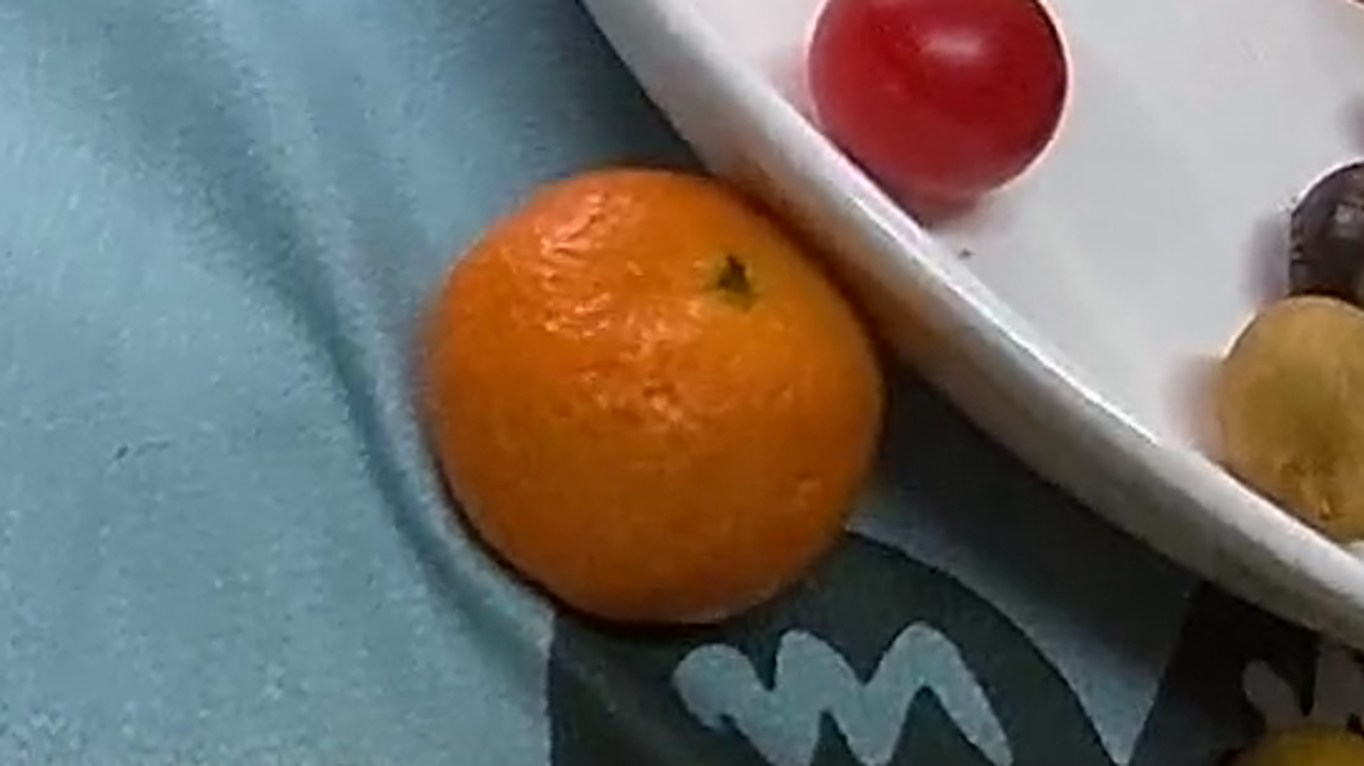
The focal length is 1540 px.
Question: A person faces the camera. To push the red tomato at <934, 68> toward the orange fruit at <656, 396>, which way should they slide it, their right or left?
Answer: Right.

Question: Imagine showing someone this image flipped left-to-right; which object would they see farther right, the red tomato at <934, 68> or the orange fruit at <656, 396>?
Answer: The orange fruit.

